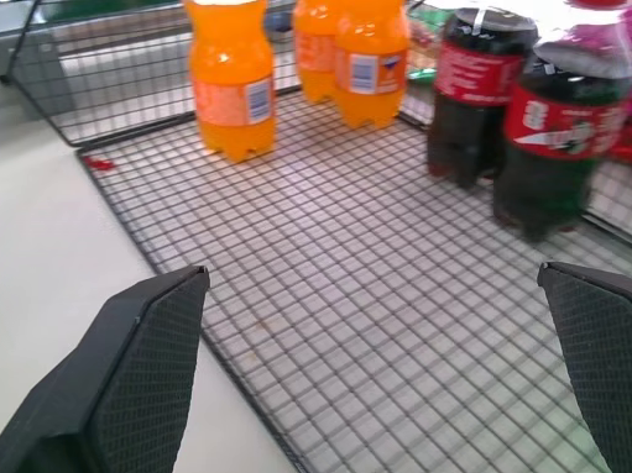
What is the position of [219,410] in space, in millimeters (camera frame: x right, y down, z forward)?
(-45, 81, 225)

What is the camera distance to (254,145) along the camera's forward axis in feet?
1.260

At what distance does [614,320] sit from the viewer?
7.5cm

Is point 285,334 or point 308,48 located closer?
point 285,334

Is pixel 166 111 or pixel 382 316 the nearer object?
pixel 382 316

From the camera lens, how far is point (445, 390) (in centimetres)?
23.5

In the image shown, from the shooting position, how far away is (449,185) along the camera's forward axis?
1.208 feet

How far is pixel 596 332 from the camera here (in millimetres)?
79

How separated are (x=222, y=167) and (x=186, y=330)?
1.029ft

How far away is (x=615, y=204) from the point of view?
34.8 cm

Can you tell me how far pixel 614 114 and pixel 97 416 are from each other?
0.283 m

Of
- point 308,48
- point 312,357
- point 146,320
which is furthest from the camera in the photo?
point 308,48

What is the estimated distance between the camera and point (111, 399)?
60mm

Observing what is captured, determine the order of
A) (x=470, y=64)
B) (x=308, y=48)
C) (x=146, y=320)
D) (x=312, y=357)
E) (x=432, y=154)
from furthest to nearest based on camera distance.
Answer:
(x=308, y=48) → (x=432, y=154) → (x=470, y=64) → (x=312, y=357) → (x=146, y=320)

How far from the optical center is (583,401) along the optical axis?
8.3 cm

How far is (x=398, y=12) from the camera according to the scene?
1.250 ft

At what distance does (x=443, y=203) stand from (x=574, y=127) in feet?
0.364

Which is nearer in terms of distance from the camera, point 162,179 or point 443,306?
point 443,306

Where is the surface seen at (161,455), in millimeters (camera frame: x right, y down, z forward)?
(-23, 33, 73)

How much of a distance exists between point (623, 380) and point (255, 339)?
0.205 metres

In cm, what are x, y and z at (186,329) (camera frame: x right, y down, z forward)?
(-2.3, 1.6, 8.7)

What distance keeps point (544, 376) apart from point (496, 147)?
16.3cm

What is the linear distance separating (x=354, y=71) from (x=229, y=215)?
15.9 cm
